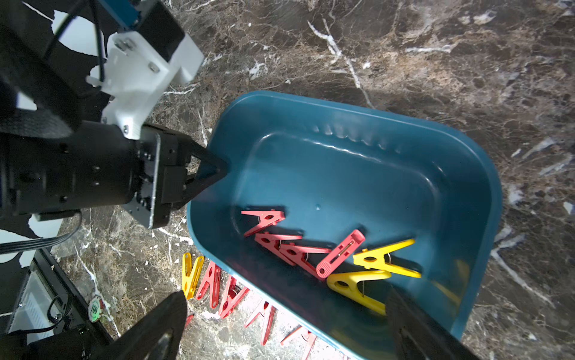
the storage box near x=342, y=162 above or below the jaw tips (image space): Above.
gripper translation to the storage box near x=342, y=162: Right by 3 inches, up by 0 inches, forward by 6 inches.
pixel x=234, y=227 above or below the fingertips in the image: Above.
